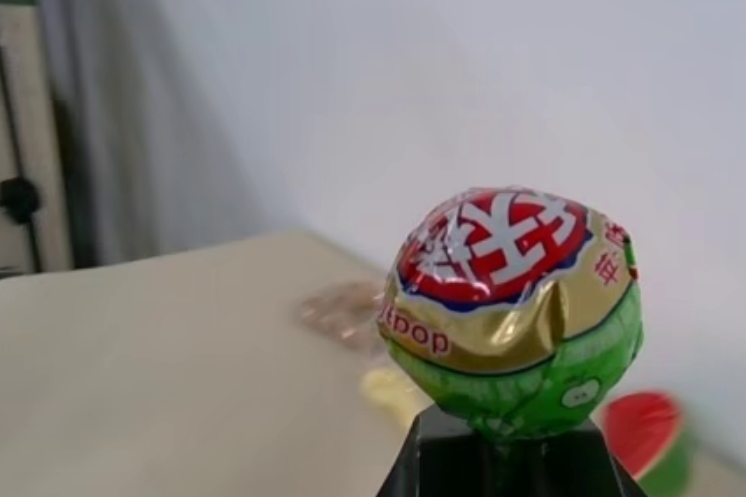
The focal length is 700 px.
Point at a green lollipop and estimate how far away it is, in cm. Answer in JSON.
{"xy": [513, 313], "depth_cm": 6.7}
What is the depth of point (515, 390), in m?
0.069
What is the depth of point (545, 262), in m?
0.069
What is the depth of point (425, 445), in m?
0.074
